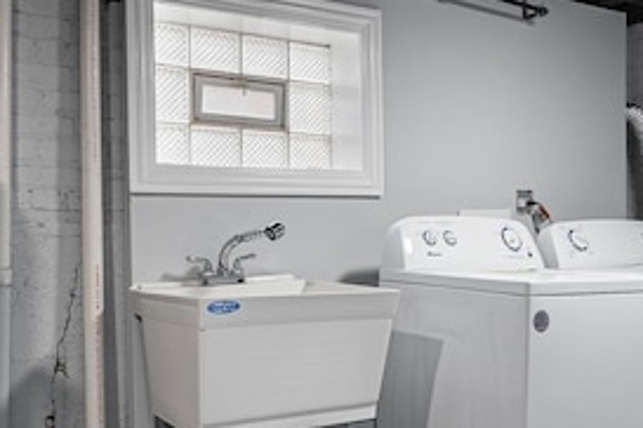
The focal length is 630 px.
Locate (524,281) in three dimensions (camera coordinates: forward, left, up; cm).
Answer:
(171, -53, -18)

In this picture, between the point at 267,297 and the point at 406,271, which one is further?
the point at 406,271

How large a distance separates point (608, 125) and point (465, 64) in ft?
3.00

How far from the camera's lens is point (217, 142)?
2142 mm

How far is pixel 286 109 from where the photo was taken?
90.0 inches

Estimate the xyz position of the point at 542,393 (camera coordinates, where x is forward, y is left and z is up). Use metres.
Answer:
(1.68, -0.57, -0.47)

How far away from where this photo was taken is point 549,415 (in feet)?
5.55

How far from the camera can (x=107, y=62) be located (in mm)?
2046

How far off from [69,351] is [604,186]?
249 cm

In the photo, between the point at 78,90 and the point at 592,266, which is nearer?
the point at 78,90

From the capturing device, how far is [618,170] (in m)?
3.14

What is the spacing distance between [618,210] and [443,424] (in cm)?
175

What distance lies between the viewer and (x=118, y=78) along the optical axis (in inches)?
80.6

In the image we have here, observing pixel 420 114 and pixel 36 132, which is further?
pixel 420 114

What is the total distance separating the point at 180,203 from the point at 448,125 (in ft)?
3.87

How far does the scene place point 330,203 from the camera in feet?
7.54

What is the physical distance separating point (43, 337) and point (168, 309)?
1.71 ft

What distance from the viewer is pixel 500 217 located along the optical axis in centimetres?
256

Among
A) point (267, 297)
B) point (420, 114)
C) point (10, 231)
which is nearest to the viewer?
point (267, 297)

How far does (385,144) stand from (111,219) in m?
1.05

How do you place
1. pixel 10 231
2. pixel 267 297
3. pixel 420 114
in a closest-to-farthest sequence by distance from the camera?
pixel 267 297 < pixel 10 231 < pixel 420 114

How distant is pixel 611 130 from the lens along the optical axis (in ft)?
10.2

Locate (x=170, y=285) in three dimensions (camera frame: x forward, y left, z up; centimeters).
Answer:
(192, 47, -22)
